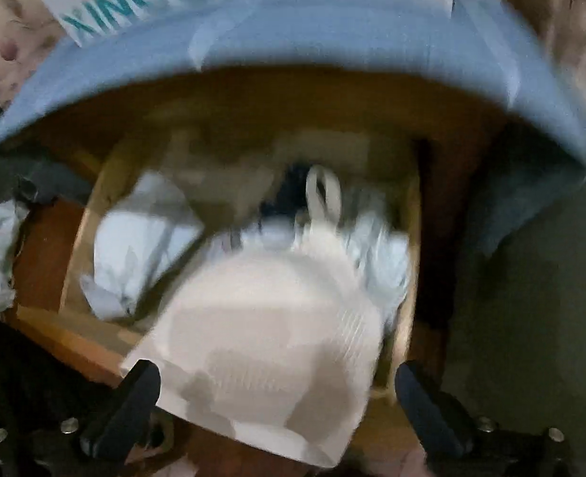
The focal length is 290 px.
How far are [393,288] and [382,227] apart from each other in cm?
5.3

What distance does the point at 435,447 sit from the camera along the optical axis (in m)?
0.06

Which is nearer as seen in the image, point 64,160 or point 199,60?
point 199,60

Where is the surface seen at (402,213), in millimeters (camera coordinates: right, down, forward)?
(95, -24, 244)

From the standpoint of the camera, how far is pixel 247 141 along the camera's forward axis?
36.7 centimetres

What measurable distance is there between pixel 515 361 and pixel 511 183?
0.11m

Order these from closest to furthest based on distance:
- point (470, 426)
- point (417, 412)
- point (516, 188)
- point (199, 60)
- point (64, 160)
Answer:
1. point (470, 426)
2. point (417, 412)
3. point (199, 60)
4. point (516, 188)
5. point (64, 160)

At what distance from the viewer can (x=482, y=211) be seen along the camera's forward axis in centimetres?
18.8

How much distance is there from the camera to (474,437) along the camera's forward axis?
5.4 cm

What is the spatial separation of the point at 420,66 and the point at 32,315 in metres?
0.35

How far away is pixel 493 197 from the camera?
169mm

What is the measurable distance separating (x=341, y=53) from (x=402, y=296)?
6.59 inches

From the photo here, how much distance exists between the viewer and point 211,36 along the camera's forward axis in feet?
0.35

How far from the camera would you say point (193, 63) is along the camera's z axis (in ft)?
0.33

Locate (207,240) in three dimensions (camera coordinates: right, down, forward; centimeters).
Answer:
(-9.8, 0.1, 32.7)

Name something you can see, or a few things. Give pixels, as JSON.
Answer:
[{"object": "beige underwear", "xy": [265, 351]}]

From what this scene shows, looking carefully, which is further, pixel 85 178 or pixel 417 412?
pixel 85 178

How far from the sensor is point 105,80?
0.372 ft
